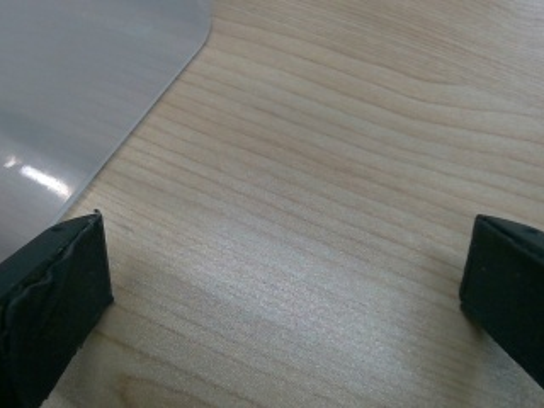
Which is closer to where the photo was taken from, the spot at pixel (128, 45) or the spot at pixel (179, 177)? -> The spot at pixel (179, 177).
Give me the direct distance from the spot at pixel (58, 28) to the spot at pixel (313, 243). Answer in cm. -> Looks like 12.8 centimetres.
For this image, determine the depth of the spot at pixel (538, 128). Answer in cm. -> Close to 12.9 centimetres.
